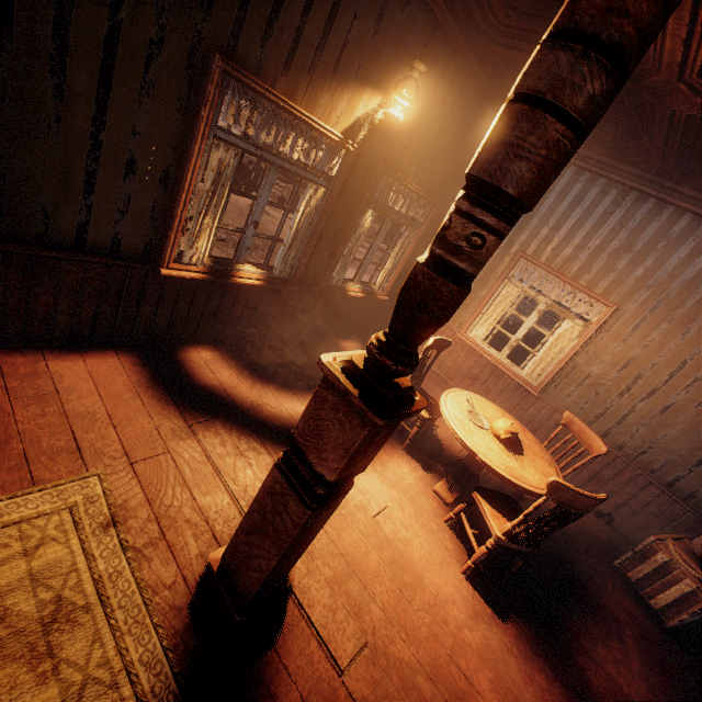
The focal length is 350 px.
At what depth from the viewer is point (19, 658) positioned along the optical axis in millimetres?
1470

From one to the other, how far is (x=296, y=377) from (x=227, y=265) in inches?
58.1

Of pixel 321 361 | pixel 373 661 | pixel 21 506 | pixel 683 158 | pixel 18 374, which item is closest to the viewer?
pixel 321 361

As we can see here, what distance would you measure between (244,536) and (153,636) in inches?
24.4

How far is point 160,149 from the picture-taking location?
2.52 metres

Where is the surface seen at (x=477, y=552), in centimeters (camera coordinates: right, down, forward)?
(105, 166, 290)

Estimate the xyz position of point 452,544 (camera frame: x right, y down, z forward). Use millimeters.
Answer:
(924, 1763, 3197)

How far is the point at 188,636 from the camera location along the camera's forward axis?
1805 millimetres

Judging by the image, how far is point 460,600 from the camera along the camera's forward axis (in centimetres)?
276

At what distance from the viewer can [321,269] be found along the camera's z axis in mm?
4469

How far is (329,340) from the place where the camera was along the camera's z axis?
5438 mm

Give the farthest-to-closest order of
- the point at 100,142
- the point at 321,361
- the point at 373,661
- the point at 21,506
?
the point at 100,142 → the point at 373,661 → the point at 21,506 → the point at 321,361

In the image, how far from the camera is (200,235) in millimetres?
3078

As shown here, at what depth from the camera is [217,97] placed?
2.49m

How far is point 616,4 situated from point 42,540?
3.02m

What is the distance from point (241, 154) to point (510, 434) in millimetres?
3461

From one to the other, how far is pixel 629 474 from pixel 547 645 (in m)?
3.11

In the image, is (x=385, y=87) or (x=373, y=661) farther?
(x=385, y=87)

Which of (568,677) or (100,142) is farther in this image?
(568,677)

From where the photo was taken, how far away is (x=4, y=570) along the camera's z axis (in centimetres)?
166

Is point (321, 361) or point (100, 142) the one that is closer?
point (321, 361)

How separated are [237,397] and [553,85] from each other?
321 centimetres

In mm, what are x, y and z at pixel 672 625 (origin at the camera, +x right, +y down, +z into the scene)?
(3273, 2793, 3568)
